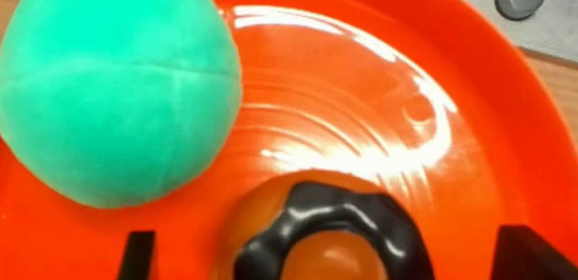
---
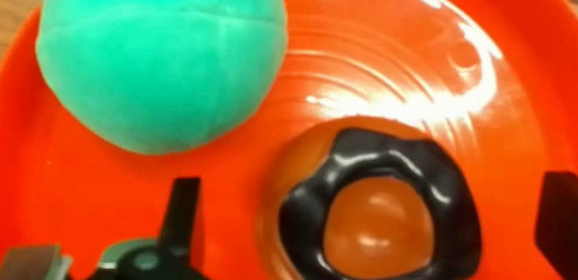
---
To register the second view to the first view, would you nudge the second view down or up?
down
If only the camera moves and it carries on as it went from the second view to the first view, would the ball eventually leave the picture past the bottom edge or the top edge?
the bottom edge
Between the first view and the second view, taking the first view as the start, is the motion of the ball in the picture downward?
no
